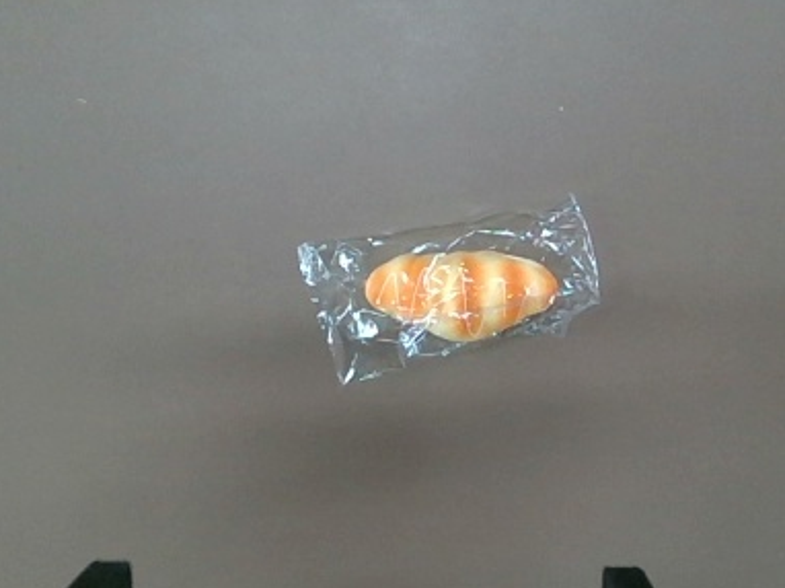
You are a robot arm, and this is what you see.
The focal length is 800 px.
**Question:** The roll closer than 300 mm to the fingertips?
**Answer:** No

